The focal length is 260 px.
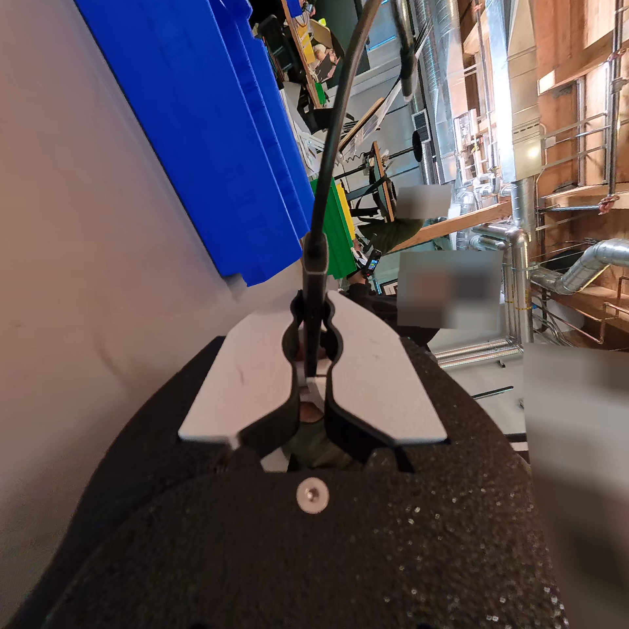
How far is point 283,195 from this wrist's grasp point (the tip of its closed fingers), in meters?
0.34

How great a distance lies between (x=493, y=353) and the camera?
144.97 inches

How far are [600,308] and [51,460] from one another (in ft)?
14.06

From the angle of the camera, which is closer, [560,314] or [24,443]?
[24,443]

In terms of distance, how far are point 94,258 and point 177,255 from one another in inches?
3.01

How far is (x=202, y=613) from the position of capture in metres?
0.04

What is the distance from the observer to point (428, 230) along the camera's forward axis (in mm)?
3742

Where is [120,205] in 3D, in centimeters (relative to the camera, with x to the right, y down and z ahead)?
(-14.6, -8.2, 19.8)

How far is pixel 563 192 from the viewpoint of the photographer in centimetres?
306.9

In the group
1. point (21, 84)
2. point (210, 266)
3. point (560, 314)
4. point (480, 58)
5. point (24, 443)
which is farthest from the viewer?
point (480, 58)

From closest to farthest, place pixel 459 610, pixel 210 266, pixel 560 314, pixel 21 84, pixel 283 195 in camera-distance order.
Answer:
pixel 459 610, pixel 21 84, pixel 210 266, pixel 283 195, pixel 560 314

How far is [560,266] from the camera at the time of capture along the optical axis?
10.980 feet

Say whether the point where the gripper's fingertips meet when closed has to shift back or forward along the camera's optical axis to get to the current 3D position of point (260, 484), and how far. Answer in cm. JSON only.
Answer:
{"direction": "back", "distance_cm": 9.3}

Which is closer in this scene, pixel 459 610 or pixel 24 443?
pixel 459 610

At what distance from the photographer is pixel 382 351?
8.8cm

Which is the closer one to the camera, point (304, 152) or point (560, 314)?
point (304, 152)

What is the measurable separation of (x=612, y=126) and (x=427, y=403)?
3505mm

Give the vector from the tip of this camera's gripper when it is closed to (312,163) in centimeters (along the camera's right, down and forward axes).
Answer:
(-0.8, -70.7, 111.5)

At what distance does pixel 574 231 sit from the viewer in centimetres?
336.5

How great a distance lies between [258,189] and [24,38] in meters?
0.16

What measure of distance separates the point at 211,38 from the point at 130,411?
27.2 cm

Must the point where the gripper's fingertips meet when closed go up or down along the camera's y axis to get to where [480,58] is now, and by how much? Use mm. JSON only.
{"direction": "up", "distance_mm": 3652}

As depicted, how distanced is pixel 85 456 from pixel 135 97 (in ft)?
0.92

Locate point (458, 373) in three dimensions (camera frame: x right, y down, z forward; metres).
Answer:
(2.139, 0.876, 3.911)

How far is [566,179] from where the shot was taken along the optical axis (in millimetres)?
3277

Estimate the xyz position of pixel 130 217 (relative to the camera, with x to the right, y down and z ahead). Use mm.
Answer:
(-142, -75, 203)

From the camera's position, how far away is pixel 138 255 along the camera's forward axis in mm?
201
